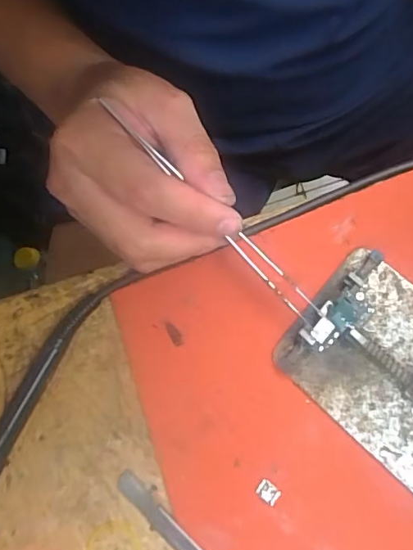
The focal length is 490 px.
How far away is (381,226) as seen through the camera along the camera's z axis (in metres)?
0.269

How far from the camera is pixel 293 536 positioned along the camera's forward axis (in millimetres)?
272

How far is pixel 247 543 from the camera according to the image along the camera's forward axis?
27.6 centimetres

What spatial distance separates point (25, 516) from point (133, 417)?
71 millimetres

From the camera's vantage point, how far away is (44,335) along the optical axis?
31.1 cm

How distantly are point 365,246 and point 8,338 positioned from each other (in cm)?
21.1

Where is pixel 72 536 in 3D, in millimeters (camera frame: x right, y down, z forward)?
(-64, 127, 300)

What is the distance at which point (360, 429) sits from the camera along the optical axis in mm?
264

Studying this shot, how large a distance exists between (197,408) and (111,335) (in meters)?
0.064

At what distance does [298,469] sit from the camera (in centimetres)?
27.4

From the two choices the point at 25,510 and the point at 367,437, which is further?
the point at 25,510

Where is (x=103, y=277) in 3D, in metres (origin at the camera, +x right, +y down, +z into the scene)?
(-0.058, -0.003, 0.309)

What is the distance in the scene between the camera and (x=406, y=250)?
0.869 feet

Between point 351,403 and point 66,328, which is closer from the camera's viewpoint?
point 351,403

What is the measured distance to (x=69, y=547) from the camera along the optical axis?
0.985ft

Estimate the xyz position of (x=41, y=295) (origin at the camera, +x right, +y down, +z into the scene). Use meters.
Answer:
(-0.093, 0.007, 0.316)

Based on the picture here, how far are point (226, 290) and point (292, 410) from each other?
0.071 m

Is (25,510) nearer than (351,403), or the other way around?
(351,403)

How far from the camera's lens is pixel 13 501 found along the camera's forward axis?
12.15 inches

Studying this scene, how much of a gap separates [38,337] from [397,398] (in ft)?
0.661

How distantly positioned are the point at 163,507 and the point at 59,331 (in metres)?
0.106
